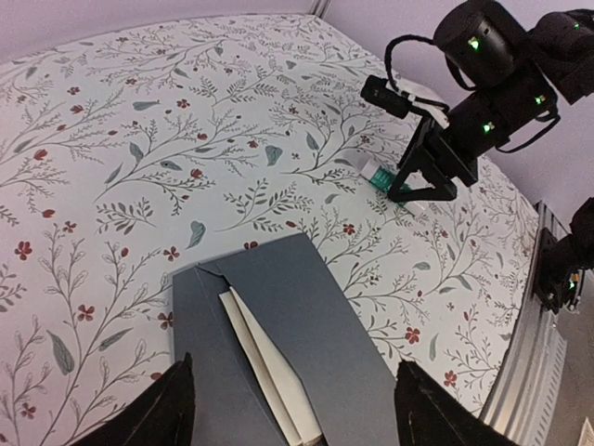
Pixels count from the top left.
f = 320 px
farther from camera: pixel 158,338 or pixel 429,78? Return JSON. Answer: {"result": "pixel 429,78"}
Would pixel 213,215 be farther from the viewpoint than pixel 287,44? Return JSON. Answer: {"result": false}
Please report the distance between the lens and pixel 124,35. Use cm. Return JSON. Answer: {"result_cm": 38.8}
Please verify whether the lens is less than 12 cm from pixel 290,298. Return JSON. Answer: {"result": false}
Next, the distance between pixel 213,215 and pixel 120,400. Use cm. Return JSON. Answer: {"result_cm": 16.9}
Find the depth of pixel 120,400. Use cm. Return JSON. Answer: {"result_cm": 16.5}
